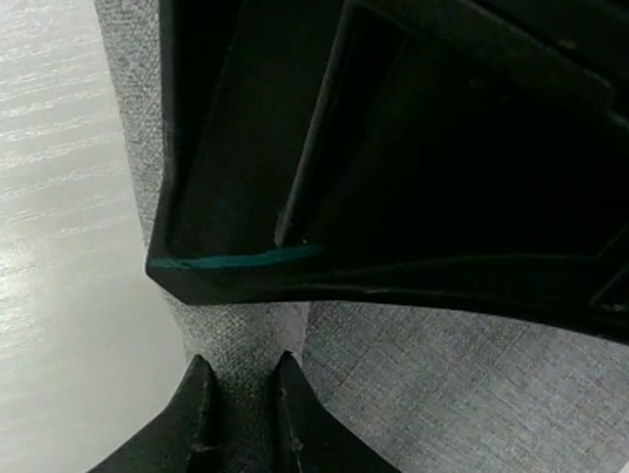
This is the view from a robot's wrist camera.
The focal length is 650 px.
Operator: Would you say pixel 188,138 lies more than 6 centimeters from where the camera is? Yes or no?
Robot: Yes.
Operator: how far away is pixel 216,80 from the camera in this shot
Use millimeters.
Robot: Around 95 millimeters.
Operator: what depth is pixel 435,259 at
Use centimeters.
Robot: Around 9.3 centimeters.
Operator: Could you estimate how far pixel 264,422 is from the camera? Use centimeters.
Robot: Around 13.3 centimeters.
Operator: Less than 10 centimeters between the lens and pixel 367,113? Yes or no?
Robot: Yes.
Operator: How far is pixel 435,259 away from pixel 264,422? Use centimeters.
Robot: Around 6.0 centimeters.
